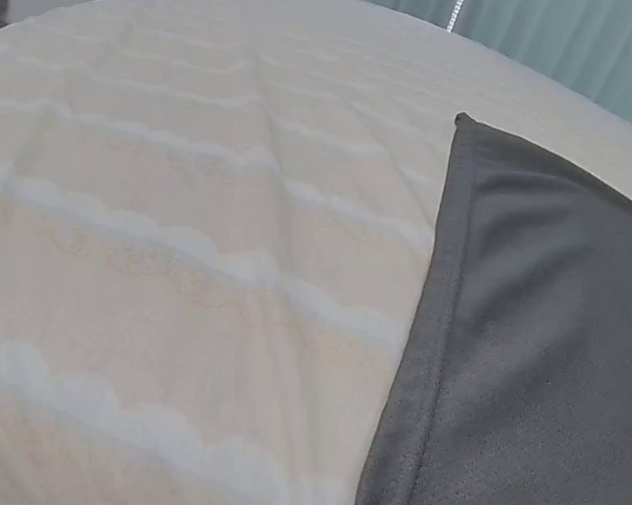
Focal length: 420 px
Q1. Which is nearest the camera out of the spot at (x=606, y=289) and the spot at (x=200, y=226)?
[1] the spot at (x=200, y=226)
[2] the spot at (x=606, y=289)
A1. [1]

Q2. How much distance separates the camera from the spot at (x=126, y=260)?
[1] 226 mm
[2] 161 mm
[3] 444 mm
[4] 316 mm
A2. [2]

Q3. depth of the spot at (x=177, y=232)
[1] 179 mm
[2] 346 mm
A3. [1]

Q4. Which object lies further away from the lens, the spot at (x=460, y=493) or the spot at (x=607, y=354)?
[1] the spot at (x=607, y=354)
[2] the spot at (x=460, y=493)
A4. [1]

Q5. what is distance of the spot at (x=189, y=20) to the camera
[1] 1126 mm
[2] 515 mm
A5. [2]

